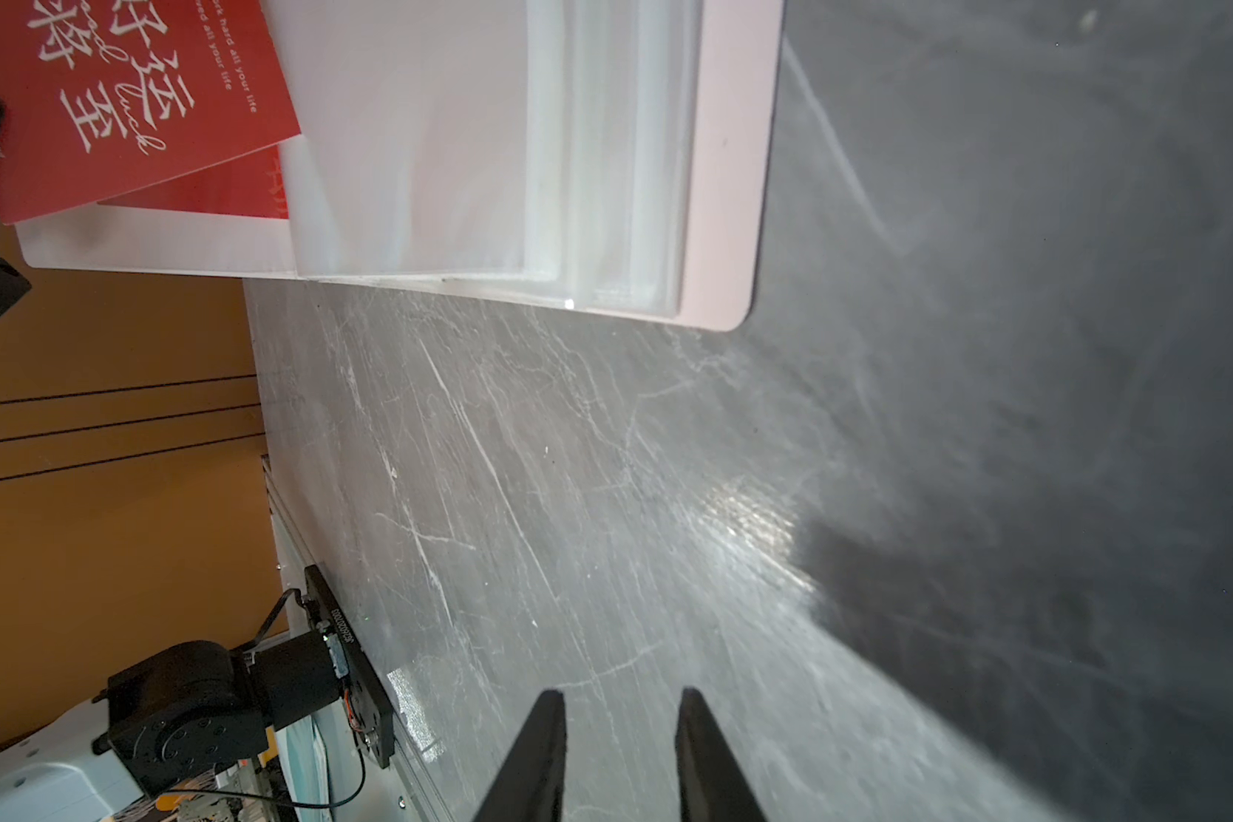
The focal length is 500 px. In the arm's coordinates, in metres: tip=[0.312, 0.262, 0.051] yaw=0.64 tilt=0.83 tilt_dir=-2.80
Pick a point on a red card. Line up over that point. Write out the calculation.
Red card: at (143, 90)
Where the gripper would land: (737, 627)
Gap right in the image ≈ -0.247 m
Gap up in the image ≈ 0.150 m
Image right, in the arm's axes = (cos(yaw), sin(yaw)) = (cos(0.64), sin(0.64)) = (0.802, 0.597)
Image up, in the arm's axes = (-sin(yaw), cos(yaw)) = (-0.597, 0.802)
Move = gap right * image right + gap up * image up = -0.247 * (0.802, 0.597) + 0.150 * (-0.597, 0.802) = (-0.288, -0.027) m
New position = tip + move = (0.312, 0.262) + (-0.288, -0.027) = (0.024, 0.235) m
Distance to move = sqrt((-0.288)^2 + (-0.027)^2) = 0.289 m
Lined up before the move (within 0.02 m)? 0.289 >= 0.02, so no
